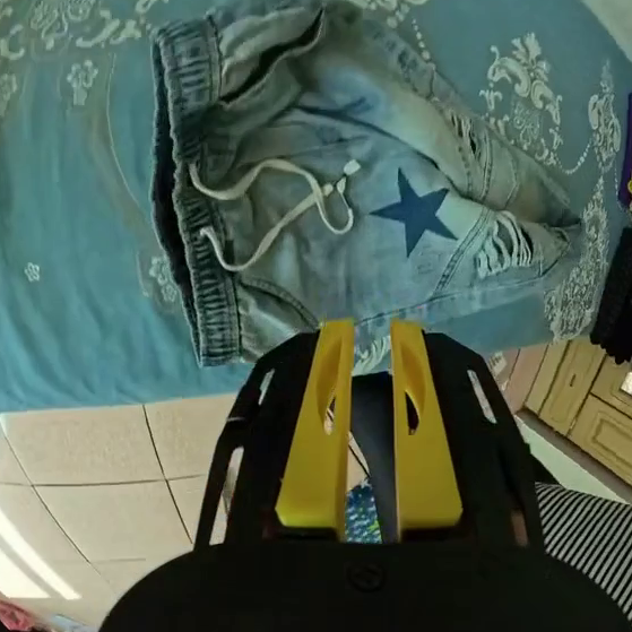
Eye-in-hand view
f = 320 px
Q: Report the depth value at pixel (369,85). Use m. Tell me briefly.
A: The range from the camera to pixel (369,85) is 0.363 meters.
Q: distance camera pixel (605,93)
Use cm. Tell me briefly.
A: Relative to the camera, pixel (605,93) sits at a depth of 56.4 centimeters.
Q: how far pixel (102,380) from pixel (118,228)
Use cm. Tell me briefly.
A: Going straight from pixel (102,380) to pixel (118,228) covers 21.6 centimeters.
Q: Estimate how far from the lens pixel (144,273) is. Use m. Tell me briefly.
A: Pixel (144,273) appears at a camera distance of 0.396 meters.
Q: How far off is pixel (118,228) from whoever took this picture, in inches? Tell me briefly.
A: From the viewpoint of this photo, pixel (118,228) is 14.5 inches away.
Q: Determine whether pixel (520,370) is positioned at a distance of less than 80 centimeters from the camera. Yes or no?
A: no
